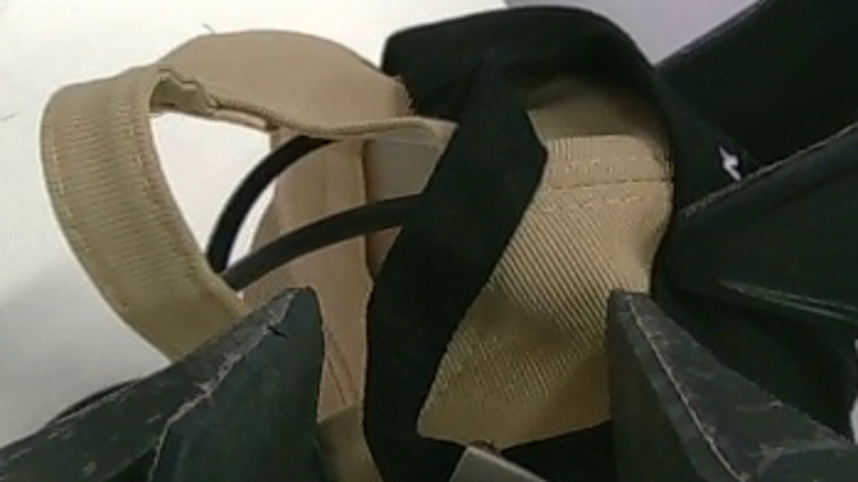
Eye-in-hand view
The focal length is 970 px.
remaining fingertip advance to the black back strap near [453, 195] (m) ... 0.017
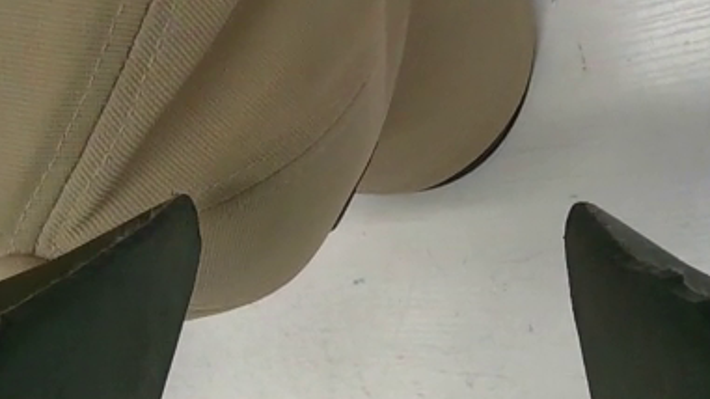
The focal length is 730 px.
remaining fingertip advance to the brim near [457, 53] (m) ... 0.111
